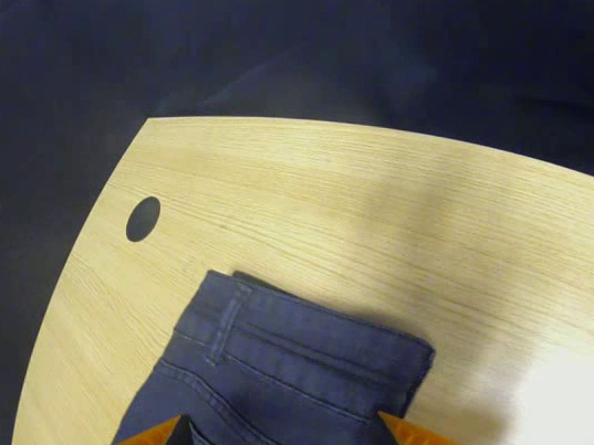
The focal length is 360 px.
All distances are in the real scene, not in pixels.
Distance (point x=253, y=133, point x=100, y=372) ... 30.3 cm.
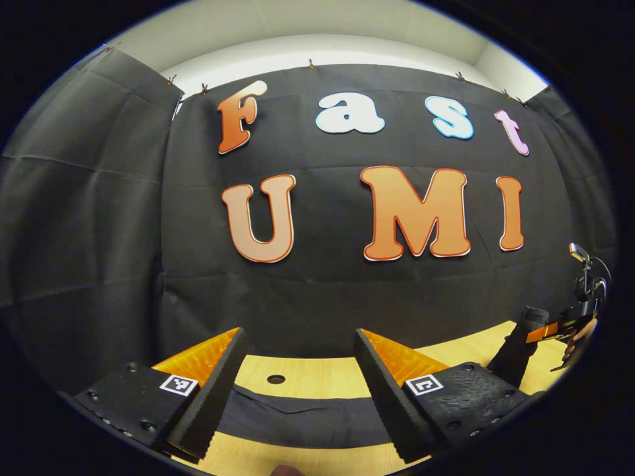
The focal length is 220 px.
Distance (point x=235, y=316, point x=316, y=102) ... 112.7 cm.
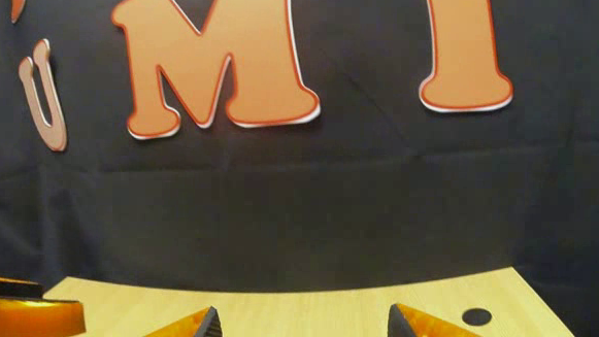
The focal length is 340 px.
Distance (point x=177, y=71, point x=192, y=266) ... 42.7 cm.
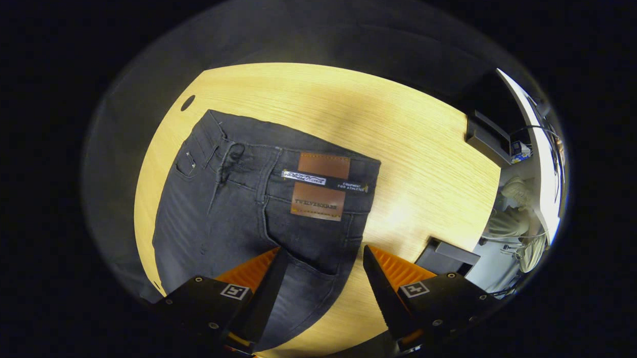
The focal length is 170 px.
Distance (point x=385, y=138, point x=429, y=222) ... 10.5 cm.
